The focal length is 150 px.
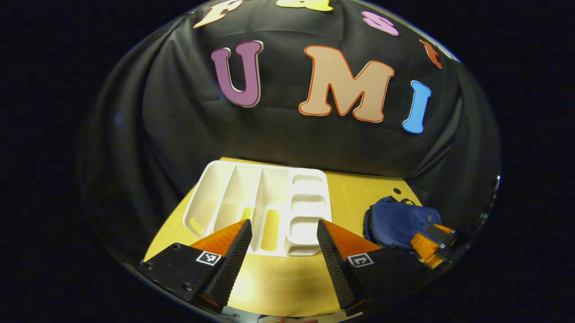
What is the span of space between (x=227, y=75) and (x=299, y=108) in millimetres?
312

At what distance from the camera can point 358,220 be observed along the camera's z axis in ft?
1.508

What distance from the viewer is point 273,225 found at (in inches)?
17.40

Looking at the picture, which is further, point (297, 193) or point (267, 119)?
point (267, 119)

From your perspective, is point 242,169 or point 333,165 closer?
point 242,169

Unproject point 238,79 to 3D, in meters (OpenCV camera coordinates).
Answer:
(-0.176, -0.348, 0.409)

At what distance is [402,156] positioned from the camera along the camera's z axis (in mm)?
571

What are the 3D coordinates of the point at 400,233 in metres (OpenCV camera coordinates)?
(0.372, 0.260, 0.313)

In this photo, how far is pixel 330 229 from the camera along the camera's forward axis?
0.123 meters

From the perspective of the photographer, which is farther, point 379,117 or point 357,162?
point 357,162

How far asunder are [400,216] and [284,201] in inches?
17.84

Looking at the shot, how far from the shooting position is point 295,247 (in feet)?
1.003

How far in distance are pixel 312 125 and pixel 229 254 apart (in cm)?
53.2

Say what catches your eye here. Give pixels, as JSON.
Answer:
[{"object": "white bookshelf", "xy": [258, 206]}]

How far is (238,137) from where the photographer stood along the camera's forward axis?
0.619 metres

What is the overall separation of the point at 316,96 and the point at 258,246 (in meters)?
0.578

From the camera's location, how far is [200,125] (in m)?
0.560

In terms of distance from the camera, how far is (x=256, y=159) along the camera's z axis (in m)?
0.730
